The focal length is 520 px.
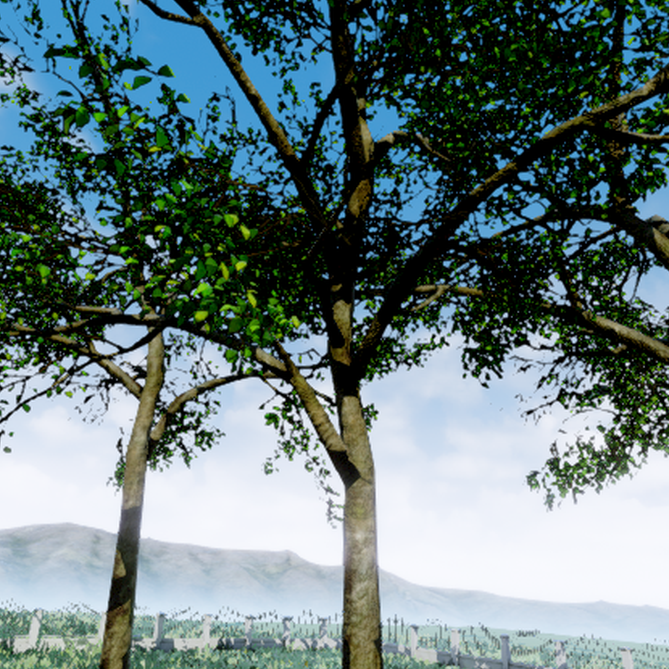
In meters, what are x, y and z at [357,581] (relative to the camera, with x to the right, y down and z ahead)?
(0.37, 4.31, 8.52)

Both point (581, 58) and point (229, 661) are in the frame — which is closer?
point (581, 58)

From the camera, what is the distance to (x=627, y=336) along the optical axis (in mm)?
14666

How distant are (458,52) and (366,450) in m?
10.6

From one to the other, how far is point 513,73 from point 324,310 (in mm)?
4913

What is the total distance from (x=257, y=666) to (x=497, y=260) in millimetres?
22060

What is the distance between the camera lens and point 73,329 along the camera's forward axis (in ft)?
34.9

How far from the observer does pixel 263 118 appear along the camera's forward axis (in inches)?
474

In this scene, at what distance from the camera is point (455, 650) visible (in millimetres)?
29588

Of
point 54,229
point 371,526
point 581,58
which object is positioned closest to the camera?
point 54,229

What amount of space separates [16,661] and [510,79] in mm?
28033

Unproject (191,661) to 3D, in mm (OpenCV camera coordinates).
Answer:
(-7349, 16743, 24124)

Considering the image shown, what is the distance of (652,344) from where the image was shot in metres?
14.2

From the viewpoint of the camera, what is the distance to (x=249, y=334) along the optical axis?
464 cm

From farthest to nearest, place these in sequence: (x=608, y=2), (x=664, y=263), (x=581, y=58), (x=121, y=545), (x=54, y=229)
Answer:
(x=121, y=545) > (x=664, y=263) > (x=581, y=58) > (x=608, y=2) > (x=54, y=229)

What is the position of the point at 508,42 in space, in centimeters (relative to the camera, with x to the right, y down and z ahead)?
(258, -430, 850)

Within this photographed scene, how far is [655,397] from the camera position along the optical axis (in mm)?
16464

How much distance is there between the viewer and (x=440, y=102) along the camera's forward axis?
9.17 meters

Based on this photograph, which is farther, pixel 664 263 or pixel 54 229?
pixel 664 263

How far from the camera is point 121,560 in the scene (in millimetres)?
19577

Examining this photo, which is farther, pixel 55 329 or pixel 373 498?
pixel 55 329

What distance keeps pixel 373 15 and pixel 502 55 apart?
114 inches

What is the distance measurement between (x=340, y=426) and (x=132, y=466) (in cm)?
1434
